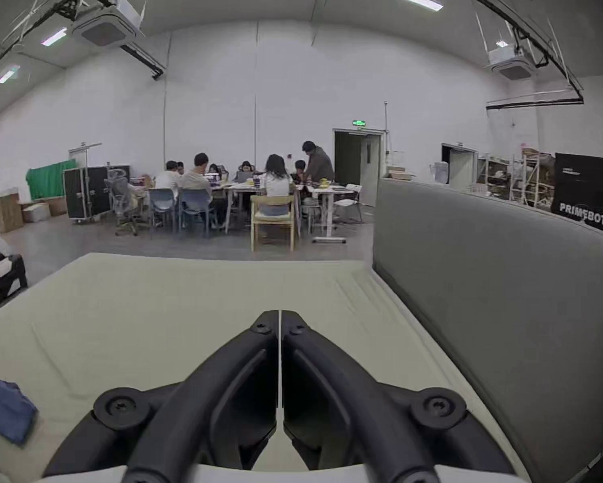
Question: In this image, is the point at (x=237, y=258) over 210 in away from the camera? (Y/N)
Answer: N.

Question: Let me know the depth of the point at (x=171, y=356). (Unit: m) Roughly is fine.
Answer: It's about 0.59 m away.

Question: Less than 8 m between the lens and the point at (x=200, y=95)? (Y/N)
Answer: Y.

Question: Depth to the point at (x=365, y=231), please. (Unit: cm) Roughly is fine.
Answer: Roughly 409 cm.

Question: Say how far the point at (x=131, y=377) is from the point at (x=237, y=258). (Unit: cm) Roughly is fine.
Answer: roughly 222 cm

